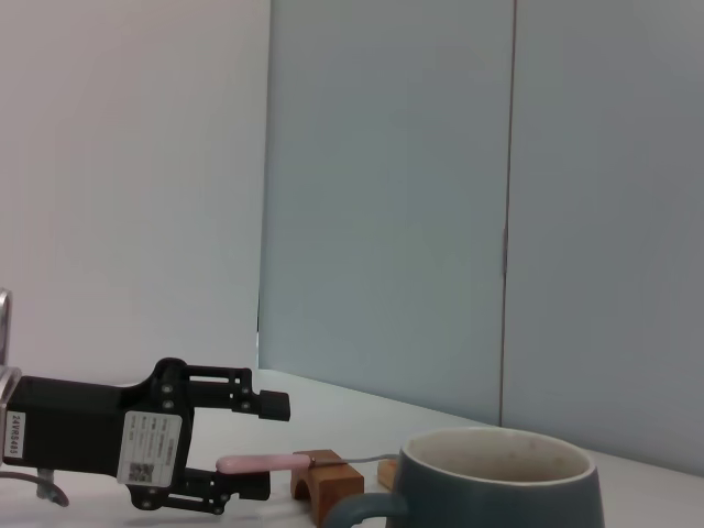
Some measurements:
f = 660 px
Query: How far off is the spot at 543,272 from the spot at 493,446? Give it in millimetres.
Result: 379
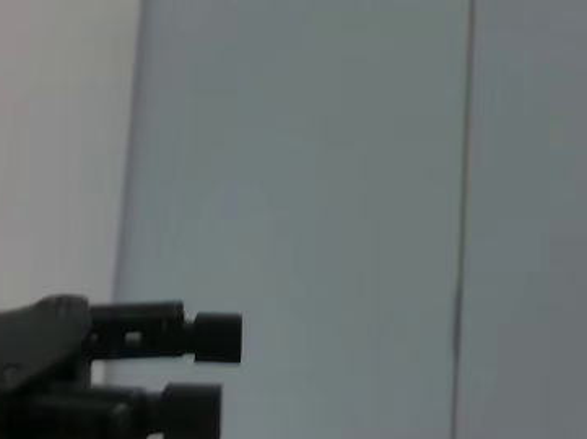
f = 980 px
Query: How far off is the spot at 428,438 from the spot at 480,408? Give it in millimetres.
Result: 51
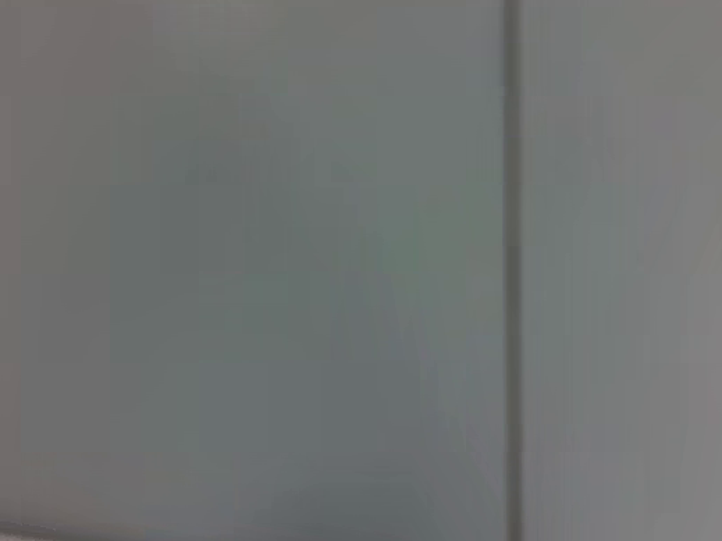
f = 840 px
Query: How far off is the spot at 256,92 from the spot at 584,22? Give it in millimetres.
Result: 216
